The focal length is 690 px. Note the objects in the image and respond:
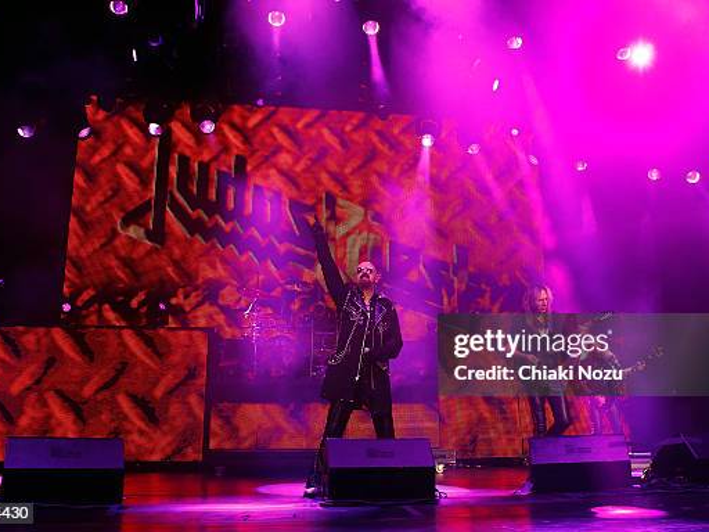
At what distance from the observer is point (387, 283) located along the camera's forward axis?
837 centimetres

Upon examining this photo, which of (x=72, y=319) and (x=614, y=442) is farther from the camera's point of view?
(x=72, y=319)

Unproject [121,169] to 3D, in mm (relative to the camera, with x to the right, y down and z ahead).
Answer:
(-2795, -1153, 8263)

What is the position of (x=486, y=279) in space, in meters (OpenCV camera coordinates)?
(1.63, 0.16, 8.48)

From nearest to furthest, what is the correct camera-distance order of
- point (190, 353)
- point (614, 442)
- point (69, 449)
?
1. point (69, 449)
2. point (614, 442)
3. point (190, 353)

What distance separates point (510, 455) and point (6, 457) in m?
5.47

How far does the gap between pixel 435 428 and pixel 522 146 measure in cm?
376

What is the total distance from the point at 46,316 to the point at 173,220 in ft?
5.82

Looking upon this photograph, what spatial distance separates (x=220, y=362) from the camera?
308 inches

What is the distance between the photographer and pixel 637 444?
7.98 meters

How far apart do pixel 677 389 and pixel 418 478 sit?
4727 millimetres

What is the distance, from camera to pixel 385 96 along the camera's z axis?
8.11 m

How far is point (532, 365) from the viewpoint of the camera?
7.54 m

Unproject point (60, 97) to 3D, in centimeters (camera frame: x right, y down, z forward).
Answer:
(-308, -176, 723)

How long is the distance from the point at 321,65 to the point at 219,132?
1.59m

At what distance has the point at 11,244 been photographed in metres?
7.64

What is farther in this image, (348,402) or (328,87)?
(328,87)

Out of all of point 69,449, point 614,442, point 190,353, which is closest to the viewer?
point 69,449

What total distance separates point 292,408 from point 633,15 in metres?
5.34

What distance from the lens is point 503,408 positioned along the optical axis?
7897 millimetres

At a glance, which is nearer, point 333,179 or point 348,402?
point 348,402

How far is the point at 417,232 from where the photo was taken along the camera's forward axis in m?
8.55

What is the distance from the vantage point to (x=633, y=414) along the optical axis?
26.6 ft
